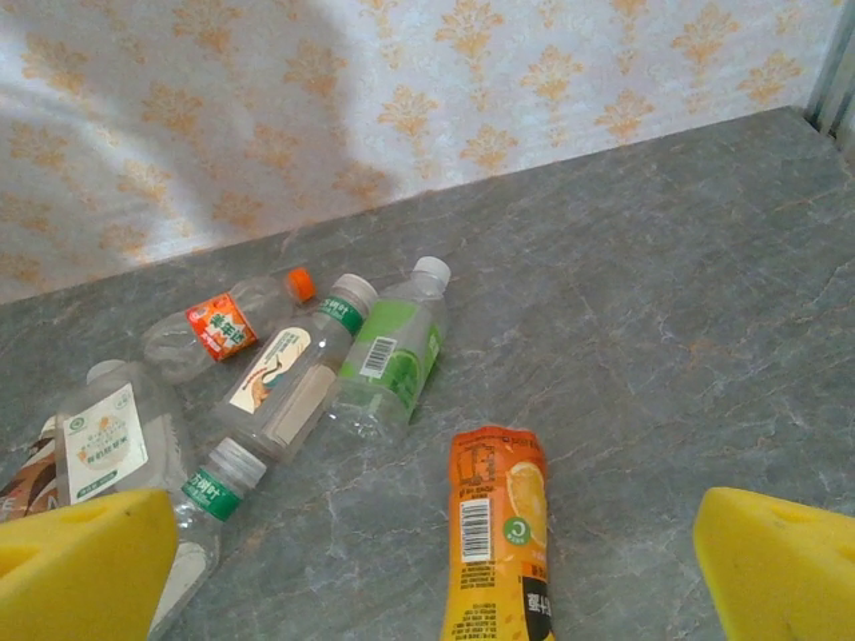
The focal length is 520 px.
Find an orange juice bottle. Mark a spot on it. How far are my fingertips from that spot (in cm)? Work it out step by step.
Where the fingertips would meet: at (434, 512), depth ~ 9.3 cm
Orange juice bottle: at (497, 534), depth ~ 28.9 cm
Forward = object depth - fingertip depth = 28.9 - 9.3 = 19.6 cm
Right of the fingertips ~ 3.6 cm
Down from the fingertips ~ 8.6 cm
Straight-line distance = sqrt(forward**2 + right**2 + down**2) = sqrt(19.6**2 + 3.6**2 + 8.6**2) = 21.7 cm
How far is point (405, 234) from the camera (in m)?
0.549
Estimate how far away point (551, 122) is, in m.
0.533
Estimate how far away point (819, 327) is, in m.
0.384
